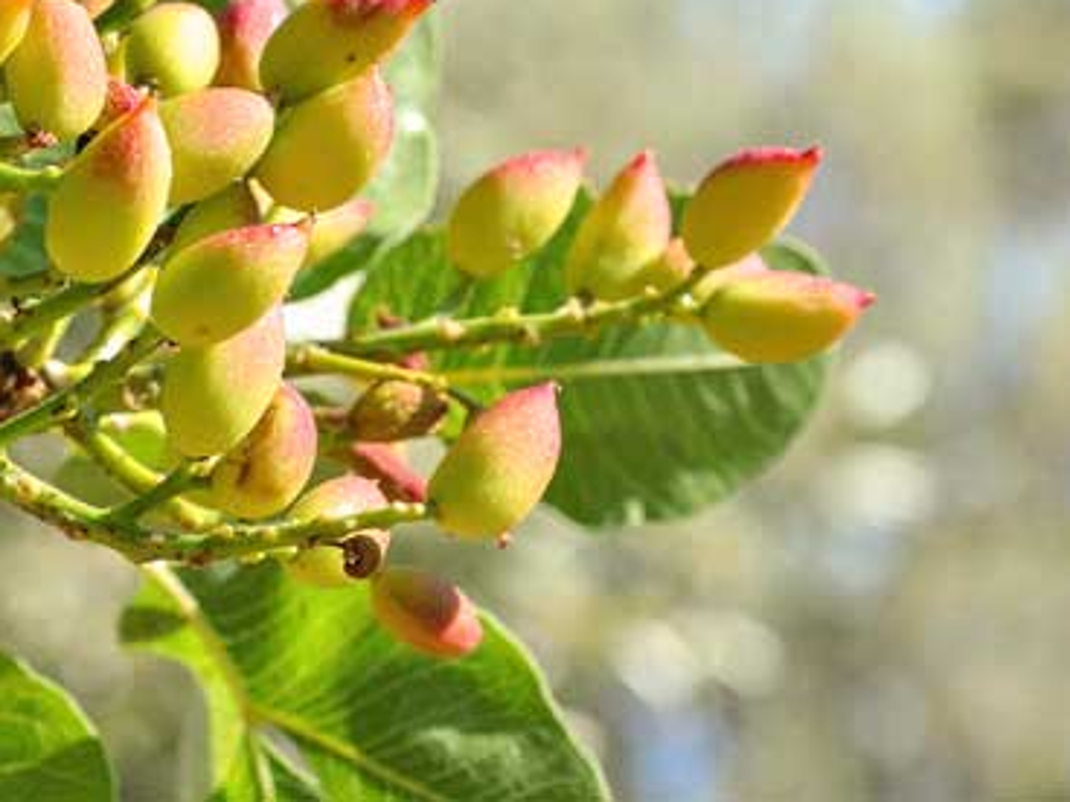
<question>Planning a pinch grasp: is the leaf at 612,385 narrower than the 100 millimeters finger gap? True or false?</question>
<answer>true</answer>
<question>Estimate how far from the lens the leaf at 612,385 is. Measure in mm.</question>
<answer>459</answer>
